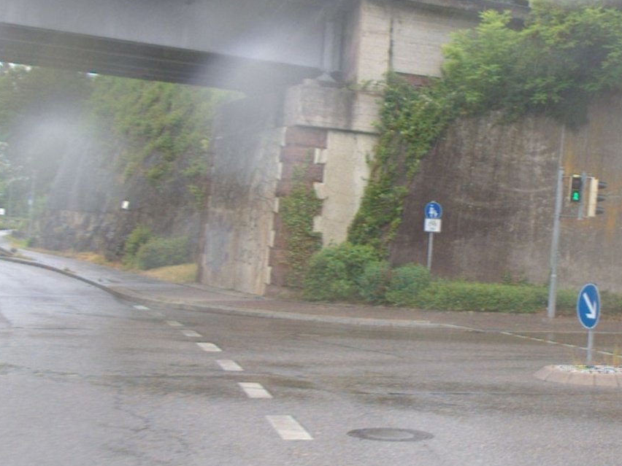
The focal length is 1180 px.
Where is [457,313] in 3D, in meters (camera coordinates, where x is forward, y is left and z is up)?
(27.27, -3.39, -1.80)

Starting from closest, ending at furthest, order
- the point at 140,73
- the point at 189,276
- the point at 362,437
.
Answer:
1. the point at 362,437
2. the point at 140,73
3. the point at 189,276

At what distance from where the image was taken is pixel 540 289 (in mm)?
27823

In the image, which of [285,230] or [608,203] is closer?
[608,203]

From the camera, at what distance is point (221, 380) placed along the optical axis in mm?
14991

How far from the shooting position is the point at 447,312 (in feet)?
90.3

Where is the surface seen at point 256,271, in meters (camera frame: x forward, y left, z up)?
(33.26, 1.51, -1.04)

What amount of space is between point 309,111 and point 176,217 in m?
17.8

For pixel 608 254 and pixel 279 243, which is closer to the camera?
pixel 608 254

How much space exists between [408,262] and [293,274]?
3042mm

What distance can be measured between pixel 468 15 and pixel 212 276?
1167cm

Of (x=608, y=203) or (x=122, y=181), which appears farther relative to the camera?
(x=122, y=181)

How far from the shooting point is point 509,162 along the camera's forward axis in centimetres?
2998

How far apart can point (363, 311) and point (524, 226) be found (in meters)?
4.78

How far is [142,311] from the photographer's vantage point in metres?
30.1

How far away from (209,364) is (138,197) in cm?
3514

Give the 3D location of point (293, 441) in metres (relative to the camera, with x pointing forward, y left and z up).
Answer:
(10.21, 0.15, -1.72)

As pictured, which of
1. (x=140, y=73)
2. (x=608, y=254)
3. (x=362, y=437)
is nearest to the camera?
(x=362, y=437)

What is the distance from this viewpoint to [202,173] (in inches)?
1863

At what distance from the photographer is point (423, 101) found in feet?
103

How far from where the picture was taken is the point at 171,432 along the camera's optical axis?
10655 mm

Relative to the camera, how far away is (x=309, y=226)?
31316 millimetres

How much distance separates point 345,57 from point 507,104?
5.19 m
